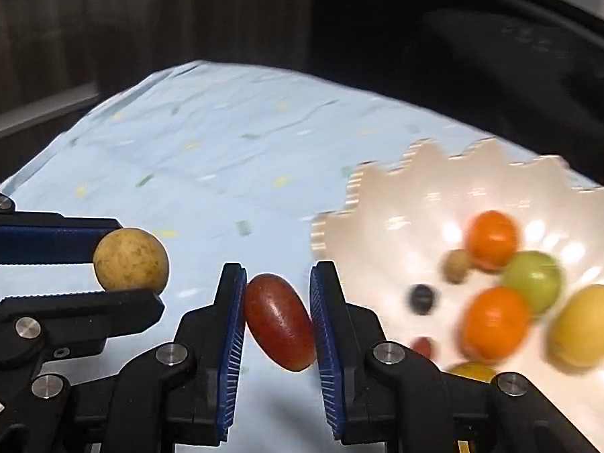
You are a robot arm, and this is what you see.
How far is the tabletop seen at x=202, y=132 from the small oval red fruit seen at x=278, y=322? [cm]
~31.6 centimeters
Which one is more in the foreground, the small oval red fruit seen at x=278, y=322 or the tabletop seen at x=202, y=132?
The small oval red fruit
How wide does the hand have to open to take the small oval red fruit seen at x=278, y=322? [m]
~0.017 meters
